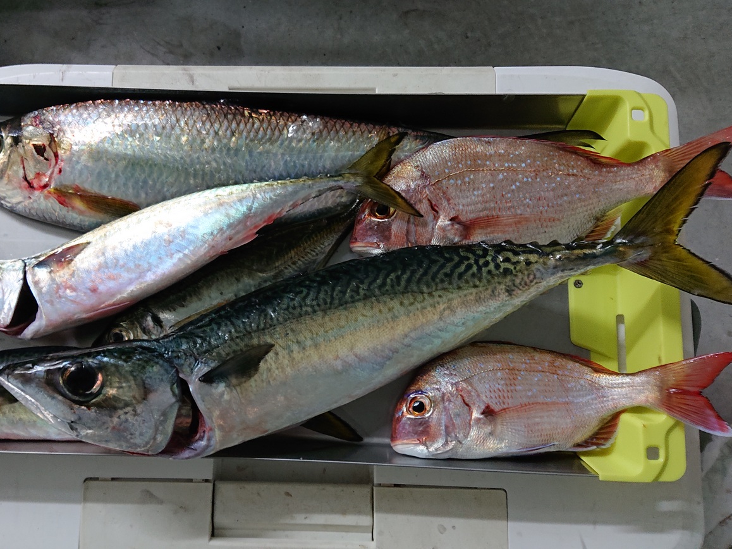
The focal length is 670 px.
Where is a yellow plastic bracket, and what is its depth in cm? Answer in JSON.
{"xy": [629, 302], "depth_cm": 38.9}
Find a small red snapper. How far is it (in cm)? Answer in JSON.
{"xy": [520, 190], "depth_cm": 38.4}
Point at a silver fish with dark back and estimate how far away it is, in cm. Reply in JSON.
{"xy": [158, 153], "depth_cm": 39.0}
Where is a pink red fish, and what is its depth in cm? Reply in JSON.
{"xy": [540, 401], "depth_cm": 36.6}
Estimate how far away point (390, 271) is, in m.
0.354
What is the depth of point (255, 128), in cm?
39.3
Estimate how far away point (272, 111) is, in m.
0.398
